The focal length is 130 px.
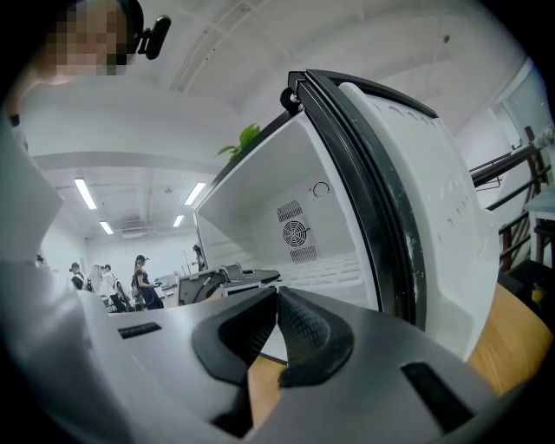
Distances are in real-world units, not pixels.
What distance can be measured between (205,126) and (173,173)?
169.7cm

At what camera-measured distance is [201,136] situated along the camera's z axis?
1346 millimetres

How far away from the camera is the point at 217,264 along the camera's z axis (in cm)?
34.5

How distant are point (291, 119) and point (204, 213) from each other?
0.33m

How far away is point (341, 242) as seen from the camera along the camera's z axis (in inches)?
12.50

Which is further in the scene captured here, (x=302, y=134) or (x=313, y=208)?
(x=313, y=208)

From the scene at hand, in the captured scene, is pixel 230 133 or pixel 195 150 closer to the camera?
pixel 195 150

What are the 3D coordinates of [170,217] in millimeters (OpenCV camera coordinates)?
(-3690, -158, 3740)

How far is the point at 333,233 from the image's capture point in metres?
0.33

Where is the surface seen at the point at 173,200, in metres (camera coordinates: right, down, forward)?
(-3.002, -0.608, 3.161)

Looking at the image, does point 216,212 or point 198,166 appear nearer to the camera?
point 216,212

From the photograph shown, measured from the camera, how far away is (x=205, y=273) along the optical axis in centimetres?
18.3

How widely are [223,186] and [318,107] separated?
0.764 feet

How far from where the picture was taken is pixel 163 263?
11.224 feet

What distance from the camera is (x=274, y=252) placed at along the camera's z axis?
0.44 metres

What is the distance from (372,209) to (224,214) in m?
0.39

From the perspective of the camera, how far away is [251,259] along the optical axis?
0.44 m
